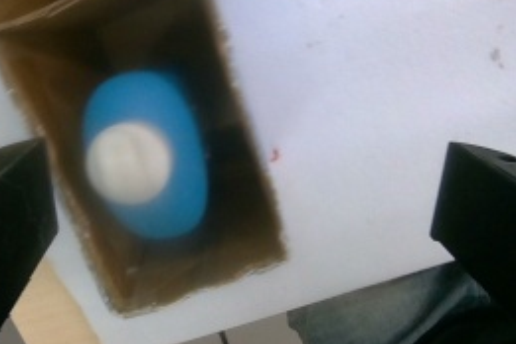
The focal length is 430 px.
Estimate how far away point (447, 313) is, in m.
0.49
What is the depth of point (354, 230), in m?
0.37
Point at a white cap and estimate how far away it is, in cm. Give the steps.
Pixel: (127, 153)
Opposite edges: (86, 163), (171, 163)
Size in the image = 171 - 86 = 85 px
Real size ≈ 3.3 cm
Distance = focal length · real size / size in the image = 430 · 3.3 / 85 = 16.7 cm
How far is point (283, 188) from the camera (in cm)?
36.7
